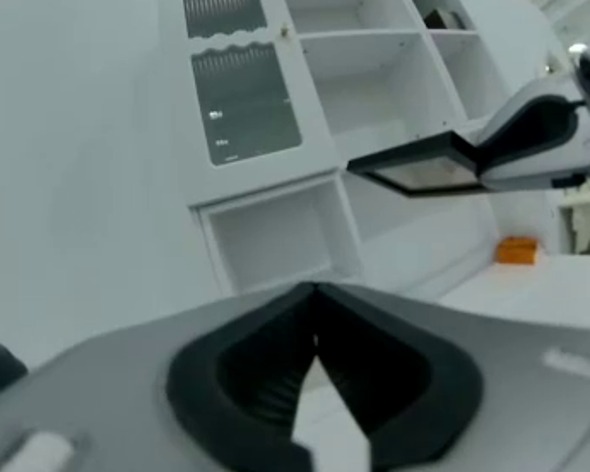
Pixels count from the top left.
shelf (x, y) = (344, 38)
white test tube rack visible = No
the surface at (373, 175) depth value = 0.292 m
